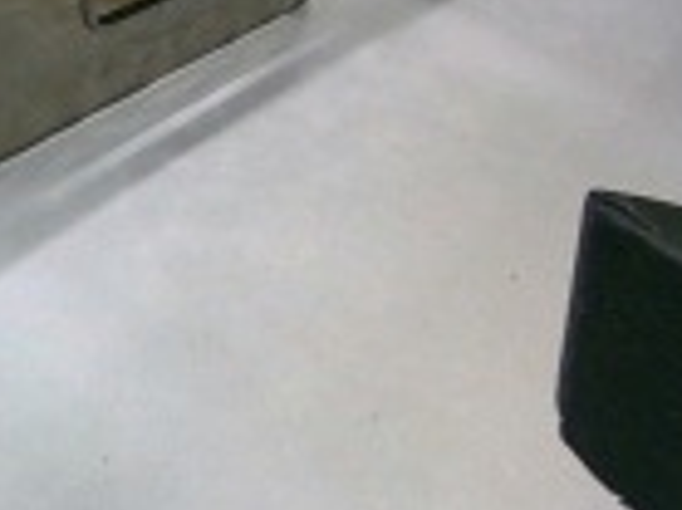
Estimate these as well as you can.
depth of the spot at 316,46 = 320 mm
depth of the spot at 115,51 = 250 mm
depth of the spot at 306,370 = 228 mm
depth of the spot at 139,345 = 217 mm
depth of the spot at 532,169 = 309 mm
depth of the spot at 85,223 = 236 mm
